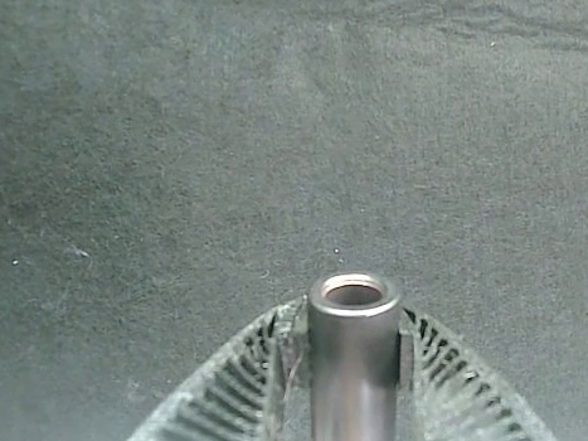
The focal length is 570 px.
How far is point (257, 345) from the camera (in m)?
0.11
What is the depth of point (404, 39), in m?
0.27
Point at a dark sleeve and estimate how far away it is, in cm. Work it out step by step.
Position in the image: (354, 376)
Edge pixels: (308, 367), (399, 369)
Size in the image = √((399 - 308)² + (369 - 367)²) = 91 px
Actual size ≈ 2.0 cm
Depth = focal length × actual size / size in the image = 570 × 2.0 / 91 = 12.5 cm
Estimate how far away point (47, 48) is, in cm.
22.0
